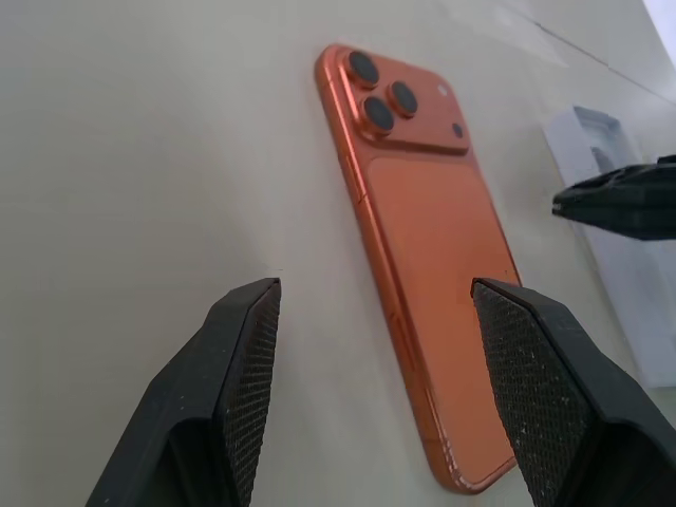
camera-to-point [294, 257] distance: 122 mm
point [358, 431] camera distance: 115 mm
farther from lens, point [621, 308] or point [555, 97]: point [555, 97]
